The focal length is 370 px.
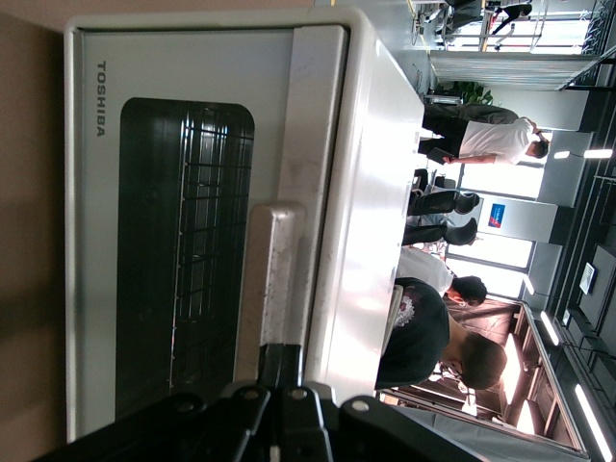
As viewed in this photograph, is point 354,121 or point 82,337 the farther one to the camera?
point 82,337

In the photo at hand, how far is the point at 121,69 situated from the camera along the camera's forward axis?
0.663ft

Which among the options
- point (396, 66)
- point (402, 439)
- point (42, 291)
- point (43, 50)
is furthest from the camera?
point (42, 291)

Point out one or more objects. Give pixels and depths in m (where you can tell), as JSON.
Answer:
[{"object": "silver handle", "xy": [272, 279], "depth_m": 0.150}, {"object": "oven door", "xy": [173, 241]}]

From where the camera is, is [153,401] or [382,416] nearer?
[382,416]

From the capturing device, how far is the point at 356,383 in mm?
271

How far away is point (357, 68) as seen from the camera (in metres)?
0.150

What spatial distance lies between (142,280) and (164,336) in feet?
0.131

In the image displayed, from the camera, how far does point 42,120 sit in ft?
0.771

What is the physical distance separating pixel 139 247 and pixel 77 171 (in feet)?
0.197

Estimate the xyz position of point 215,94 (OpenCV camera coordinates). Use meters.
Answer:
(-0.047, -0.066, 0.179)

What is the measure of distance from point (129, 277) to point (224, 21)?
15.6 centimetres

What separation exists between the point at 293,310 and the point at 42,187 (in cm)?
19.5

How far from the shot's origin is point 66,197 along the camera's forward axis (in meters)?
0.228

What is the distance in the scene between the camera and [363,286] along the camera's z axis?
228 millimetres

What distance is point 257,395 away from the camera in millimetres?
108

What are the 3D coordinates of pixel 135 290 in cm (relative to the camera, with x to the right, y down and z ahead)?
(-11.0, 3.7, 23.0)

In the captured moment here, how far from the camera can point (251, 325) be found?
15.2cm
